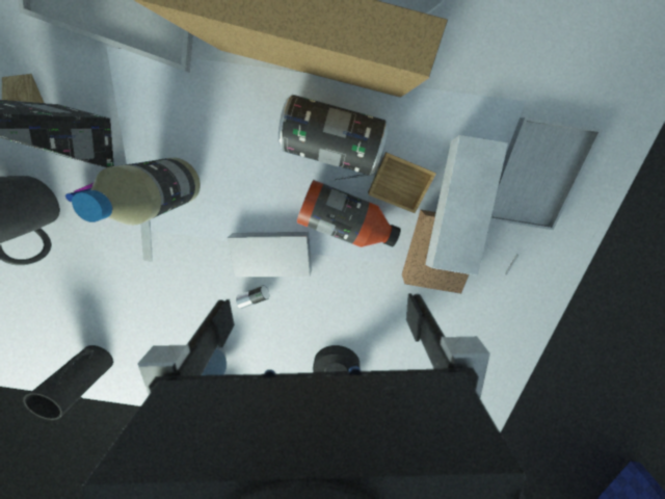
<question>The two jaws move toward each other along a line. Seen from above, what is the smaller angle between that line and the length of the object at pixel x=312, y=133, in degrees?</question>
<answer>16°</answer>
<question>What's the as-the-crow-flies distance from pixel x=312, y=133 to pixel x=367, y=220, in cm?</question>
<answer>12 cm</answer>
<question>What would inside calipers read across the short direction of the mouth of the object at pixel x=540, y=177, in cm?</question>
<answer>9 cm</answer>
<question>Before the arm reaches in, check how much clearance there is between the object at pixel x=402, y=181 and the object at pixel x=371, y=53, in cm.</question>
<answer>7 cm</answer>
